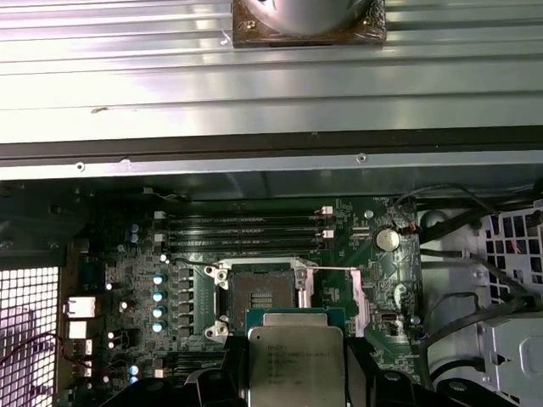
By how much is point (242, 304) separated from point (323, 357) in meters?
0.164

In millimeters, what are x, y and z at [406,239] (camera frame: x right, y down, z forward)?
(122, 28, 301)

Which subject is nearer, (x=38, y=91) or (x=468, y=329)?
(x=468, y=329)

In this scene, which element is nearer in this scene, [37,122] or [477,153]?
[477,153]

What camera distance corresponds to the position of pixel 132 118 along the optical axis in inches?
13.60

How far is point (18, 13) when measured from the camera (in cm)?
36.9

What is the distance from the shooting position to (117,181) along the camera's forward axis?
24.1 centimetres

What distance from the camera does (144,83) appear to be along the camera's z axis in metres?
0.351

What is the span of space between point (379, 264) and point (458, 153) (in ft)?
0.528

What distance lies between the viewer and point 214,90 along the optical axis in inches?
13.67

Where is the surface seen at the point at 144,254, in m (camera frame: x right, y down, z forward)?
(-0.117, 0.043, 0.308)

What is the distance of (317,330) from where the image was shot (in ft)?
0.469

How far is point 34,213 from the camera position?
21.1cm

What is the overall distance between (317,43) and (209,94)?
12.5 cm

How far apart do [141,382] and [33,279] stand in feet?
0.647

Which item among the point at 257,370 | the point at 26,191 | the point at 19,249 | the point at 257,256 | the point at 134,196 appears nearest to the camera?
the point at 257,370

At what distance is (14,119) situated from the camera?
349 mm
